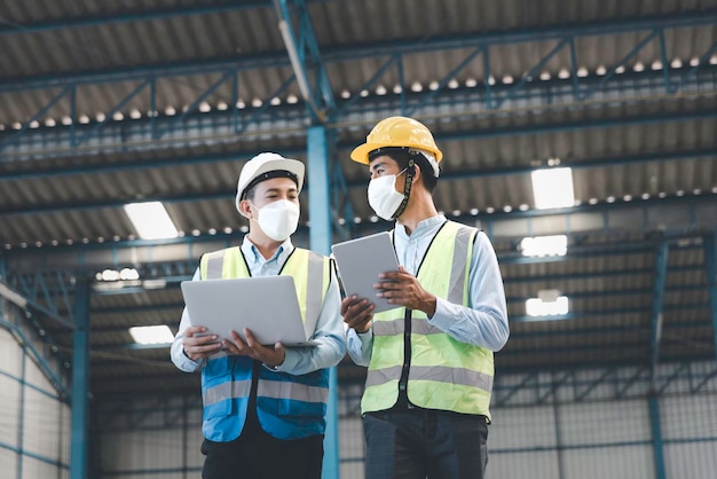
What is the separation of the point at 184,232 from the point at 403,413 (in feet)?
70.7

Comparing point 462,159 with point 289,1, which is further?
point 462,159

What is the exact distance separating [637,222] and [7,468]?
18192 mm

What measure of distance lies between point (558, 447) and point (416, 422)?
28.6 metres

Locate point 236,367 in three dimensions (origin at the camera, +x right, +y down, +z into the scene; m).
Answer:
(-0.61, 0.64, 4.98)

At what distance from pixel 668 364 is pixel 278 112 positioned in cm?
1699

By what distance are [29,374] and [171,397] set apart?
522 cm

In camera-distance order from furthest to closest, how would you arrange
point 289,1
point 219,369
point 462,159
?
point 462,159 → point 289,1 → point 219,369

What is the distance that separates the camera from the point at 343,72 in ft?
67.8

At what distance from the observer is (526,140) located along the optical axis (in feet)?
73.8

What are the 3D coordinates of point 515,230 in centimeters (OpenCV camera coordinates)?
(393, -21, 2489)

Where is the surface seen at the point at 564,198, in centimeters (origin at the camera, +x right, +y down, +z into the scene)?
(500, -99, 2428)

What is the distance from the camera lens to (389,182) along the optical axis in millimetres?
4984

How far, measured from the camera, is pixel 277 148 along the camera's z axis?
22797mm

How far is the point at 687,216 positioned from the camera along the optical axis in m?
24.3

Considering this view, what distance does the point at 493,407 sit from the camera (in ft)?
107

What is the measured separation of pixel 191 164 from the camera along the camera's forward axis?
2300cm

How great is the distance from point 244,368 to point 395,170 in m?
1.25

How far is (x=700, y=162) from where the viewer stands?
23188mm

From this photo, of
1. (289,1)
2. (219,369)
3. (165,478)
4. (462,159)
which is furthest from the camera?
(165,478)

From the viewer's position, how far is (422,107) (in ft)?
67.7

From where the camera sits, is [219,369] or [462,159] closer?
[219,369]

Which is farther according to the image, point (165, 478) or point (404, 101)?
point (165, 478)
